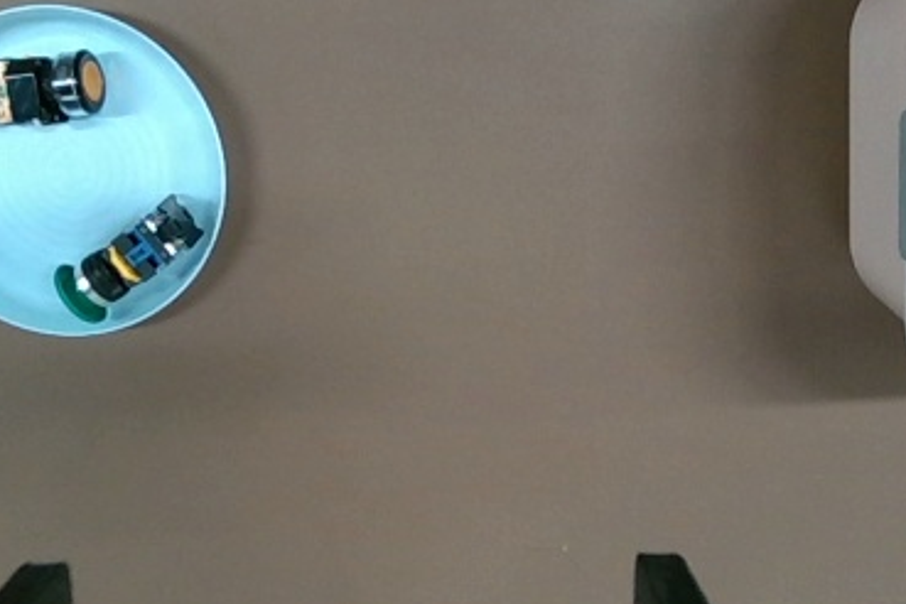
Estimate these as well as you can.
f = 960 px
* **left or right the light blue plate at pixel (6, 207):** left
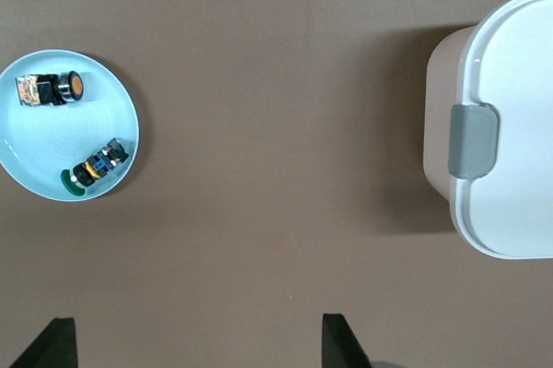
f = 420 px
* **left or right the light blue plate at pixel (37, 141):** left
